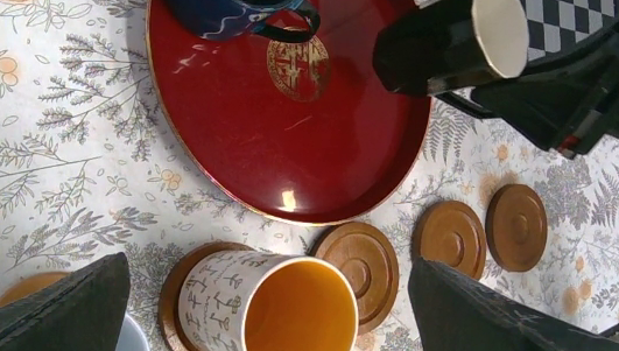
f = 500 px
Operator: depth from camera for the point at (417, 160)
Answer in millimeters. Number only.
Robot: 557
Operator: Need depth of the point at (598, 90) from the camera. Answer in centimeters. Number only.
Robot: 36.8
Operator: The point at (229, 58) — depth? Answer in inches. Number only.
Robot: 17.1
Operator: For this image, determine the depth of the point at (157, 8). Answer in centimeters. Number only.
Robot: 39.7
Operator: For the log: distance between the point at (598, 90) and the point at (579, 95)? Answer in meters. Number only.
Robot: 0.017
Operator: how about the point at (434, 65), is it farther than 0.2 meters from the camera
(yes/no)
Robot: yes
